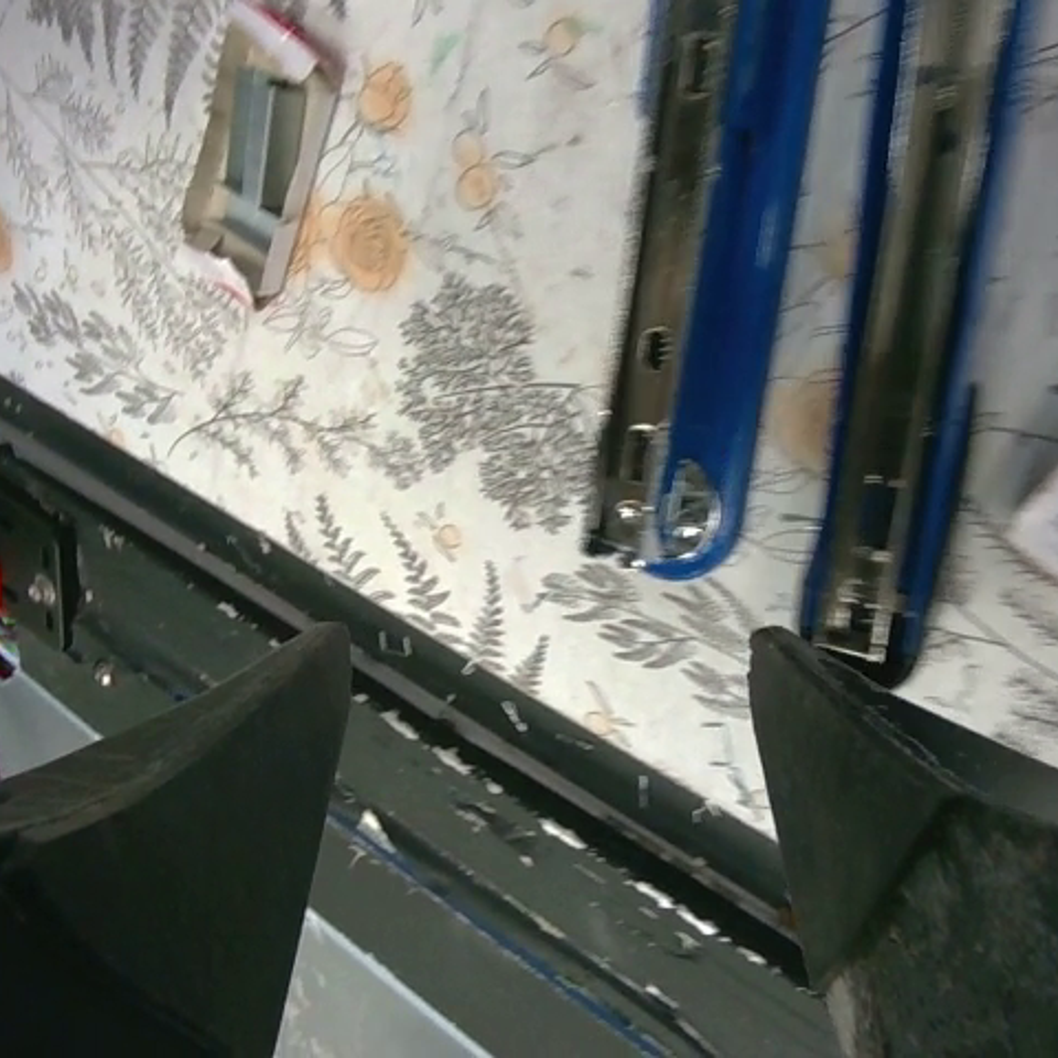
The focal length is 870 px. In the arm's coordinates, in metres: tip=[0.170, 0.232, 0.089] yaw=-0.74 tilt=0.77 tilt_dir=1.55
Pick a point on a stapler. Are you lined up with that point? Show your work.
Stapler: at (944, 100)
Spot straight below the gripper: (729, 526)
Error right in the picture ≈ 0.043 m
Error up in the picture ≈ 0.089 m
Picture right, in the arm's axes = (cos(yaw), sin(yaw)) = (cos(-0.74), sin(-0.74)) = (0.738, -0.674)
Picture up, in the arm's axes = (-sin(yaw), cos(yaw)) = (0.674, 0.738)
Move = error right * picture right + error up * picture up = 0.043 * (0.738, -0.674) + 0.089 * (0.674, 0.738) = (0.092, 0.037) m
Goal = tip + move = (0.170, 0.232) + (0.092, 0.037) = (0.262, 0.269) m
Distance to move = sqrt(0.092^2 + 0.037^2) = 0.099 m
Lined up (within 0.02 m)? 0.099 >= 0.02, so no
